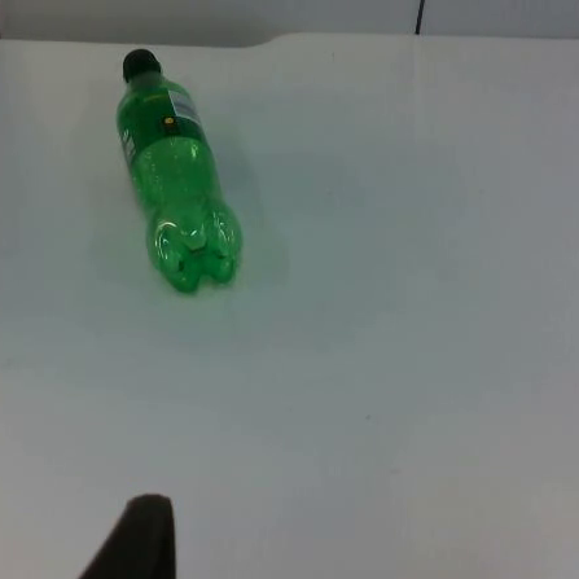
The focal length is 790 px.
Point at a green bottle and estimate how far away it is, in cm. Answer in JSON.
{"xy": [193, 233], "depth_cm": 48.7}
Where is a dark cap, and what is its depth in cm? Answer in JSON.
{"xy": [139, 61], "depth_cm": 63.7}
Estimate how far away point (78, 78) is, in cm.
69.2
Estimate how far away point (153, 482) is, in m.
0.43
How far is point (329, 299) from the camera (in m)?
0.51
